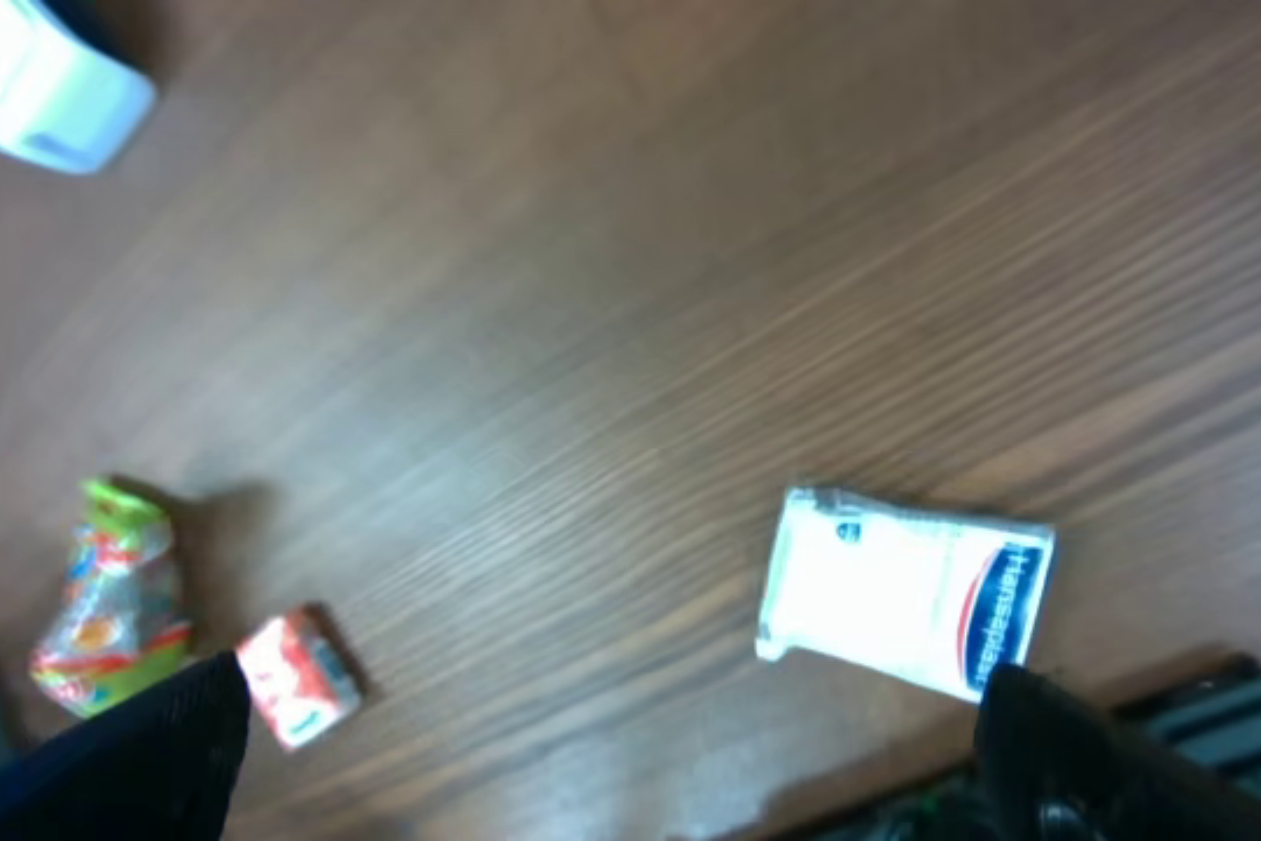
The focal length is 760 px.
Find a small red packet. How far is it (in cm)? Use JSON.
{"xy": [300, 680], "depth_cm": 45.4}
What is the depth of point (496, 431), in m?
0.427
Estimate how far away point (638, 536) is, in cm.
40.6
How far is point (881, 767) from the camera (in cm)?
37.5
